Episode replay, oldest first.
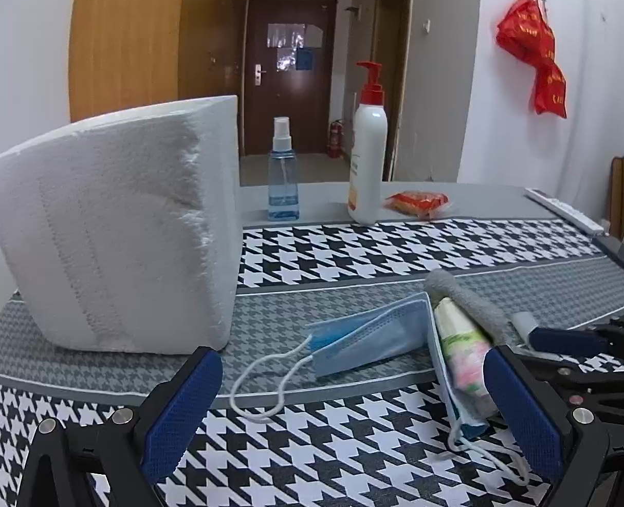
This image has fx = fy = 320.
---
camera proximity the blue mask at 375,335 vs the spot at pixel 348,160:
the blue mask at 375,335
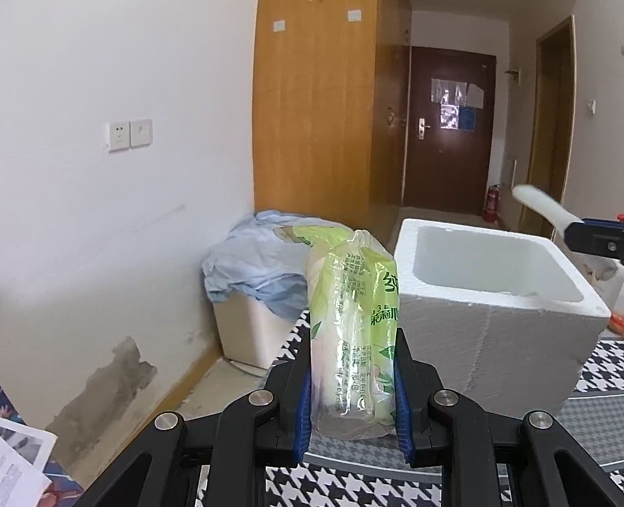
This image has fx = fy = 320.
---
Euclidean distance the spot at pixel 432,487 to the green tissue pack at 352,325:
8.6 in
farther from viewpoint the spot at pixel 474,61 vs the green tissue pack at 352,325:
the spot at pixel 474,61
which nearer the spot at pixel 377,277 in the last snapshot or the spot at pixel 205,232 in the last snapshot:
the spot at pixel 377,277 in the last snapshot
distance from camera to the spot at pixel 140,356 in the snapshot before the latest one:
8.1 in
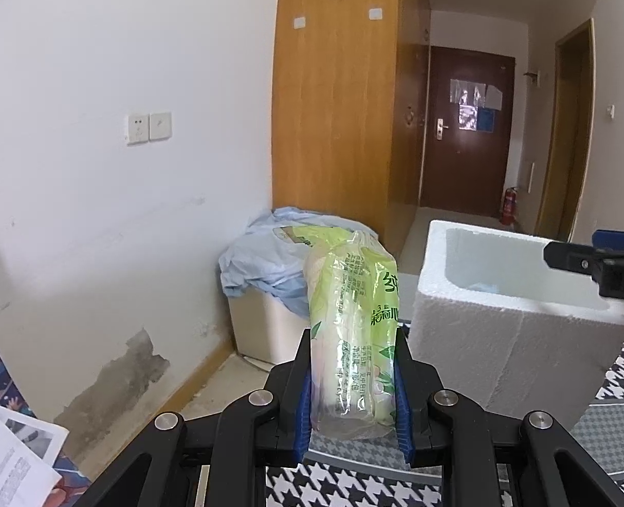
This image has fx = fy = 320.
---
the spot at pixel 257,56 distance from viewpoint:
47.5 in
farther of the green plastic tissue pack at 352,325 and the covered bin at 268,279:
the covered bin
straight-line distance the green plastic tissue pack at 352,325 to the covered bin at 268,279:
41.8 in
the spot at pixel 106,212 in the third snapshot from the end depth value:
5.8 in
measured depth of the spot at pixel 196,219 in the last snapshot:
43.9 in
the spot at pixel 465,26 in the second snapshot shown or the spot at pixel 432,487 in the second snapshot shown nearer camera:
the spot at pixel 432,487 in the second snapshot shown
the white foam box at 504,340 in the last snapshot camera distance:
7.0 in
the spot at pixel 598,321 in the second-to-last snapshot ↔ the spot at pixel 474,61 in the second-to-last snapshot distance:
154.7 in
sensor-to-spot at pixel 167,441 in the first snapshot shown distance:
2.8 in
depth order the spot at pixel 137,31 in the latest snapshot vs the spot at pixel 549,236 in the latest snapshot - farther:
the spot at pixel 549,236 in the latest snapshot
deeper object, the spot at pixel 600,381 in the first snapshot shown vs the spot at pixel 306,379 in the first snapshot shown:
the spot at pixel 306,379 in the first snapshot shown
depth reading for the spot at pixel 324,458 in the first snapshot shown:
5.8 in
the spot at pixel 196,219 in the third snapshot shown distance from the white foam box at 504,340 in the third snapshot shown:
43.6 in
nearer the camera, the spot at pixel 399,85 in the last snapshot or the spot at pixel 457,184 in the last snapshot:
the spot at pixel 399,85 in the last snapshot
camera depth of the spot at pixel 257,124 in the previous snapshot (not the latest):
57.1 in
